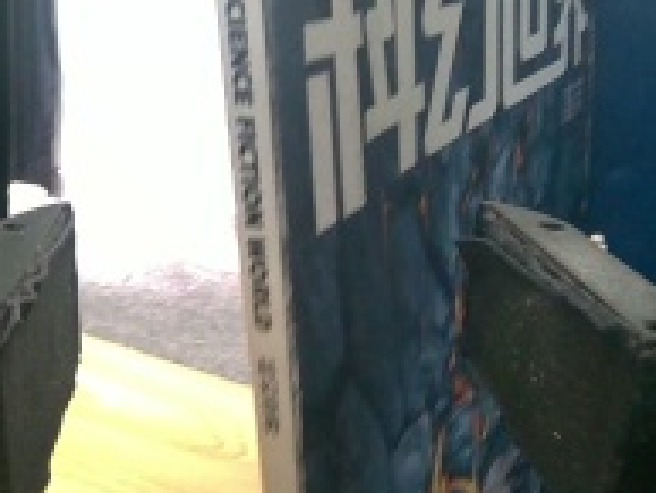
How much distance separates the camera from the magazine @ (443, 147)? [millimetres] 144 millimetres
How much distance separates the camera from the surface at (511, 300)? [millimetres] 93 millimetres
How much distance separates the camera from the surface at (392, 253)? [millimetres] 124 millimetres
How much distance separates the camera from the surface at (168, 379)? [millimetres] 392 millimetres
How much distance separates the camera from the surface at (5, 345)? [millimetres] 67 millimetres
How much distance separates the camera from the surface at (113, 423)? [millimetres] 355 millimetres
